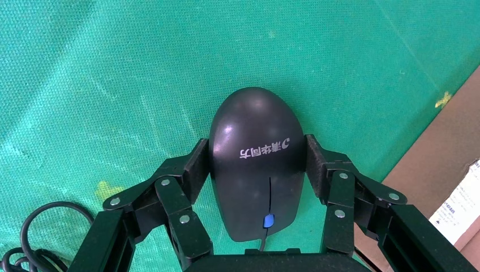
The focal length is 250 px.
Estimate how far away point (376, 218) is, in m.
0.104
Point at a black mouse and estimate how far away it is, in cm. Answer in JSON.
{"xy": [255, 169], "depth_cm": 13.4}
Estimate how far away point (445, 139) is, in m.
0.215
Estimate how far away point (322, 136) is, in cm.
18.1
